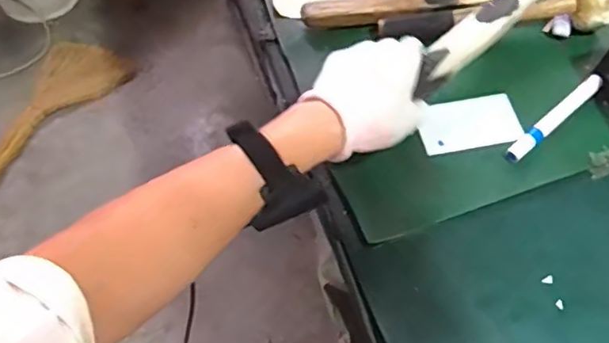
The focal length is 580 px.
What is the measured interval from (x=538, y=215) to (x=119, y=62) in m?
1.300

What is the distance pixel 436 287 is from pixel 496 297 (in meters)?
0.052

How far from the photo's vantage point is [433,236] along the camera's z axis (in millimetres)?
522

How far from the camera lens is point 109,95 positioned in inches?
60.97

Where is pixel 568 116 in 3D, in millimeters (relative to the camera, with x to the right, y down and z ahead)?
(271, -56, 583)

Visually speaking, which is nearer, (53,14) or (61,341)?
(61,341)

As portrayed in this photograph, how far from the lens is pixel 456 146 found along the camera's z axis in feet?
1.863

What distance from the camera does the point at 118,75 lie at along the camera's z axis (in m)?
1.563

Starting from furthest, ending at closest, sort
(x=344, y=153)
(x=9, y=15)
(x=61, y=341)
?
(x=9, y=15) → (x=344, y=153) → (x=61, y=341)

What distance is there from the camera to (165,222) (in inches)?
16.90

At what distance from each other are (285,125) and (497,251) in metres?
0.224

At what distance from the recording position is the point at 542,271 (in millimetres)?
510

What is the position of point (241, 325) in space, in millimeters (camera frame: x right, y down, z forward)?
(-131, 326, 1248)

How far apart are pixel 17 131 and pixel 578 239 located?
4.468 ft

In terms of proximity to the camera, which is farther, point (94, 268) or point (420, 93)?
point (420, 93)

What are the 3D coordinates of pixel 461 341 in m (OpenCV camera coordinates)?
(0.133, 0.144, 0.487)

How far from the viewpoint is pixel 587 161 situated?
1.844ft

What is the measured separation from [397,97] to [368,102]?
26 millimetres

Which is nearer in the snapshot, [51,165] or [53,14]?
[51,165]

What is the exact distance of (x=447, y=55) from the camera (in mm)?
568

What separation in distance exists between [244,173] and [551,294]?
28.8cm

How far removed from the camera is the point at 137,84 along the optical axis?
5.114 ft

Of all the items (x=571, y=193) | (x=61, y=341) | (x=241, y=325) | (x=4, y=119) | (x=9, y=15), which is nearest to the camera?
(x=61, y=341)
